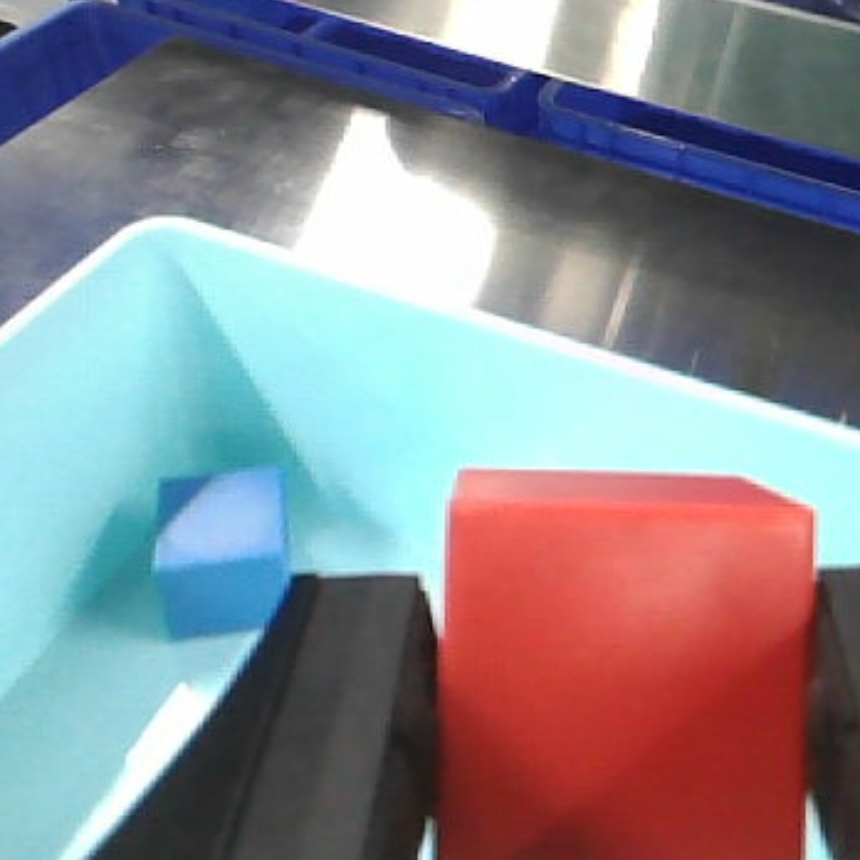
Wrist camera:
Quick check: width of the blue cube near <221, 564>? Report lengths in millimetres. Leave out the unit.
35
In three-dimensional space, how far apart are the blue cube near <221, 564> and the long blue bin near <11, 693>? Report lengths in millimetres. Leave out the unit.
68
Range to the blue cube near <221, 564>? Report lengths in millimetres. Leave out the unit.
345
